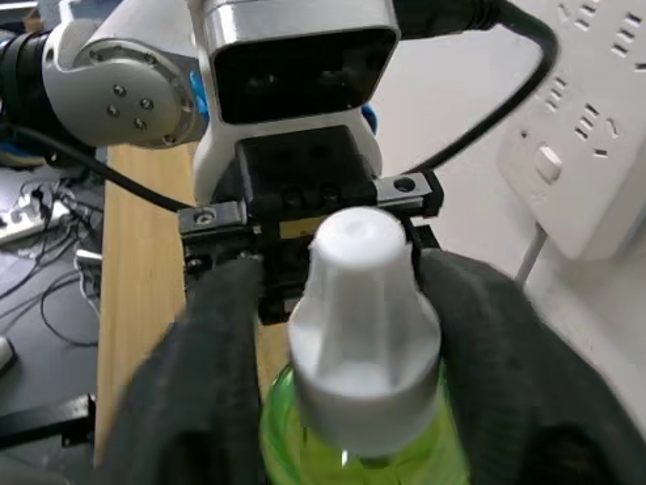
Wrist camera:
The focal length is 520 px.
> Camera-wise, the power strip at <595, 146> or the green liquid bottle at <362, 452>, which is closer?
The green liquid bottle.
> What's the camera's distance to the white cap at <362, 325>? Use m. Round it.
0.08 metres.
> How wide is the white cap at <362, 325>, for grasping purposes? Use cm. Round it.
3 centimetres.
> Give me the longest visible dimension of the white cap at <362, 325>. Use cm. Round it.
4 centimetres.
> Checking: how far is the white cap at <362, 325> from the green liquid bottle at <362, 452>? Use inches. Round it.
1 inch.
